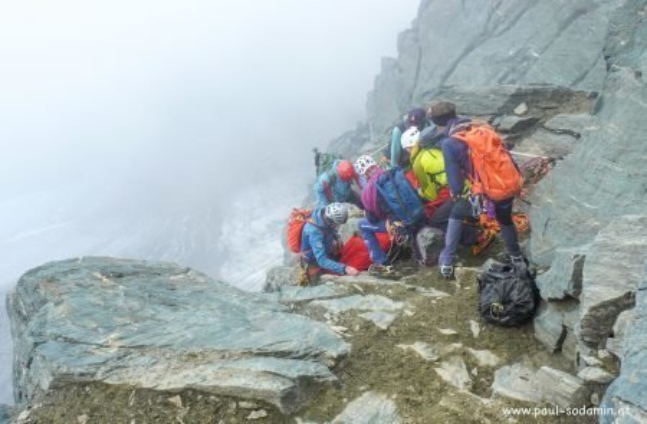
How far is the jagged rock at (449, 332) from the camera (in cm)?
874.2
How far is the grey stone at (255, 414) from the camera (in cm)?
725.4
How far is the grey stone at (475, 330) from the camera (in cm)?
869.9
